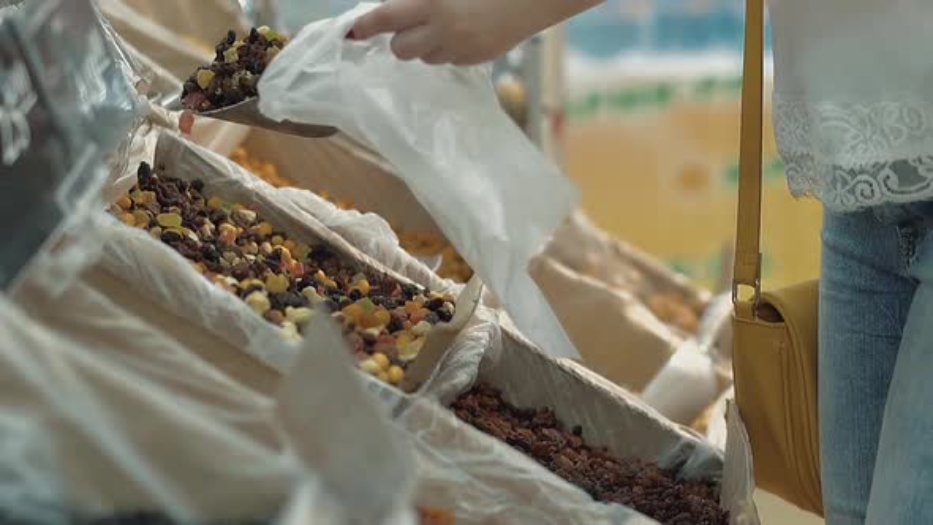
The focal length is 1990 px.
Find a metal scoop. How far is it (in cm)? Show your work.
Position in the image: (258, 119)
Endpoints: (171, 101), (336, 133)
Size in pixels = √((336 − 171)² + (133 − 101)²) = 168 px
Actual size ≈ 16.0 cm
Depth = focal length × actual size / size in pixels = 1990 × 16.0 / 168 = 189.5 cm
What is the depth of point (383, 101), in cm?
172.2
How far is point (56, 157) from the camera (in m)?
1.429
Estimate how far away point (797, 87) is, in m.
1.758
